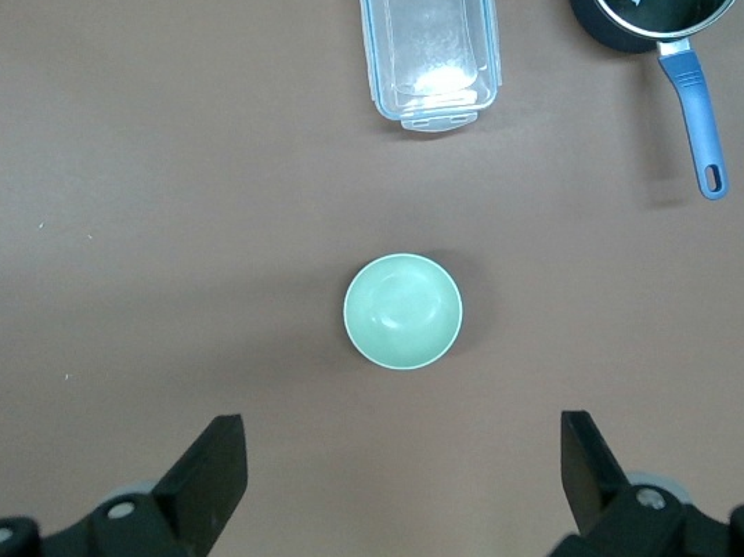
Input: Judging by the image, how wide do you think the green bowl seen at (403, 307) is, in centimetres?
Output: Around 13.5 centimetres.
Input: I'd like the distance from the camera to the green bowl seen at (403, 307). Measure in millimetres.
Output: Around 647 millimetres.
